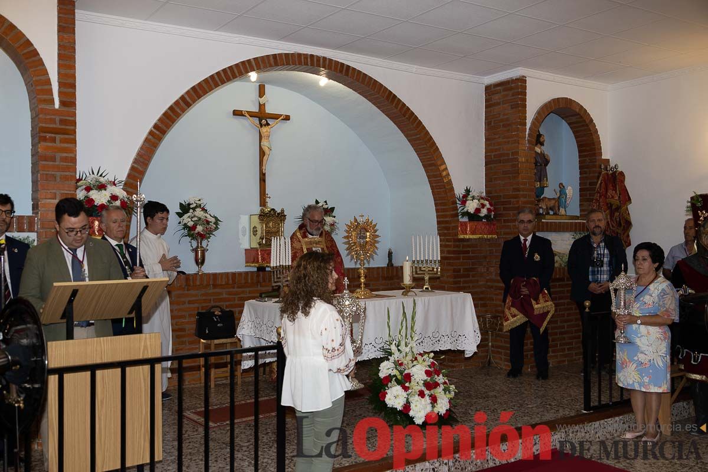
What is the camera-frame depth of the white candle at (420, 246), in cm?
732.0
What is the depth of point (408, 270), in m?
7.086
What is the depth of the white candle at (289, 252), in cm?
650.4
